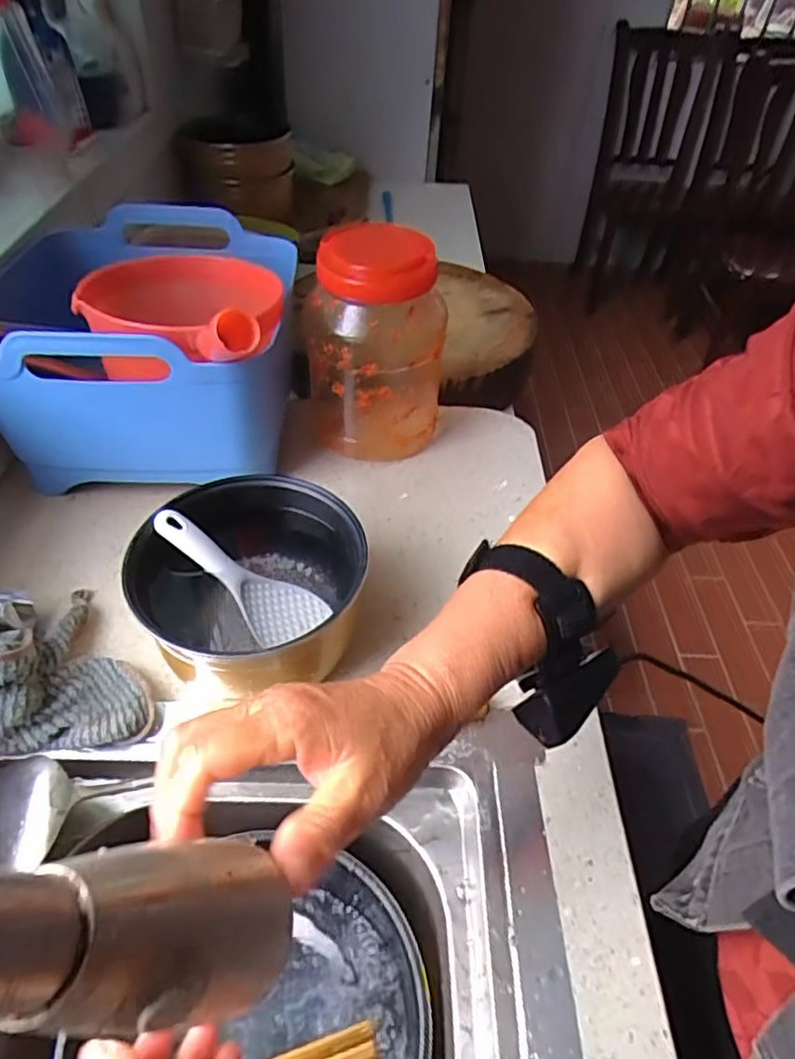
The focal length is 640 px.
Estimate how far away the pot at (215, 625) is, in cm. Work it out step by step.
Opposite edges: (121, 579), (365, 579)
True size ~ 20.7 cm
Size in pixels = 365 - 121 = 244 px
Distance from the camera = focal length * true size / size in pixels = 640 * 20.7 / 244 = 54.3 cm
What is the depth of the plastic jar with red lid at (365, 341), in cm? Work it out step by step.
Opposite edges: (374, 222), (374, 461)
True size ~ 26.5 cm
Size in pixels = 461 - 222 = 239 px
Distance from the camera = focal length * true size / size in pixels = 640 * 26.5 / 239 = 71.0 cm
